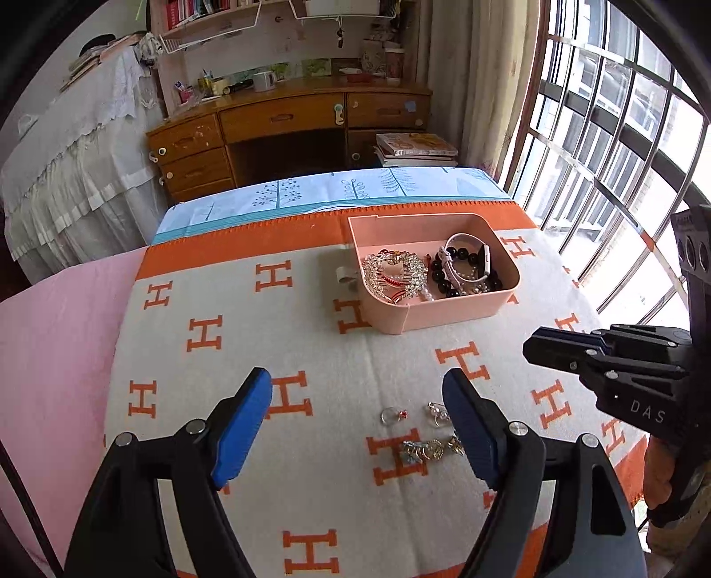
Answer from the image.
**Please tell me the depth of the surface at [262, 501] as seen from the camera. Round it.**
18 cm

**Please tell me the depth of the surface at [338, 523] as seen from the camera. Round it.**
17 cm

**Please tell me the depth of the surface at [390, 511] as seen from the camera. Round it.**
17 cm

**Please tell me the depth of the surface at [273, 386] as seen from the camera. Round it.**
24 cm

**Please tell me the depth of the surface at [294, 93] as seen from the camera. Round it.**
78 cm

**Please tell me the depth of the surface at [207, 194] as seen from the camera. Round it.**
105 cm

